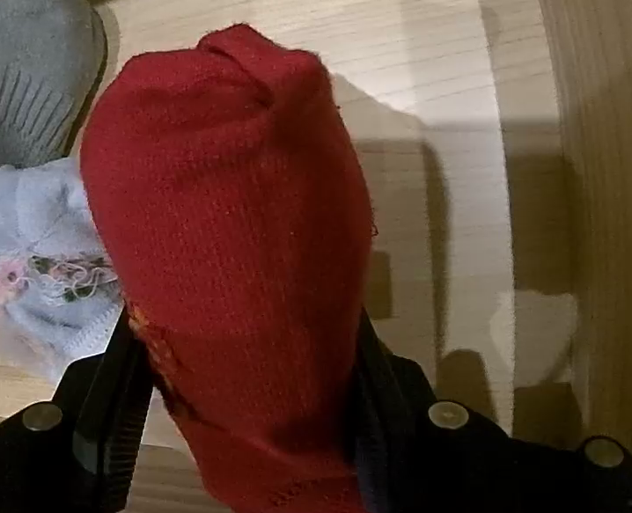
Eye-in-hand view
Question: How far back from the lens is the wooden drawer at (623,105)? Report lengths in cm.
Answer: Approx. 9.0 centimetres

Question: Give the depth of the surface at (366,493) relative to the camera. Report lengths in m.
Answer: Approx. 0.086 metres

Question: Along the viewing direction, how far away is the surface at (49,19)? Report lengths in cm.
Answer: Approx. 14.7 centimetres

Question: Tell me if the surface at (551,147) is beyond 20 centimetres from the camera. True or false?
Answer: False

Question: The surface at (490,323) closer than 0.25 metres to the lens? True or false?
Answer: True

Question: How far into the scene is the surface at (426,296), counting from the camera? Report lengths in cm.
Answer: Approx. 15.7 centimetres

